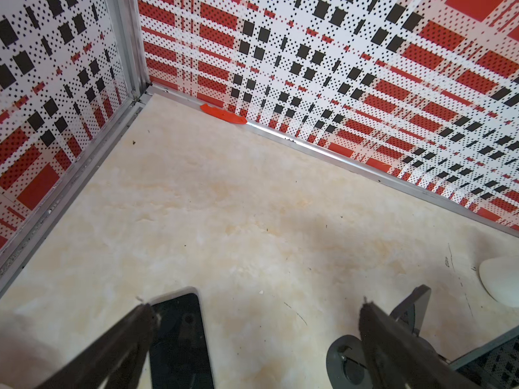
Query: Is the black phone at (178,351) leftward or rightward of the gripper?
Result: left
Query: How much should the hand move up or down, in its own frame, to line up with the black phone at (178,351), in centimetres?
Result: down by 21.5
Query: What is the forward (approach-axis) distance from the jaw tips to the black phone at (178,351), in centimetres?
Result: 10.8
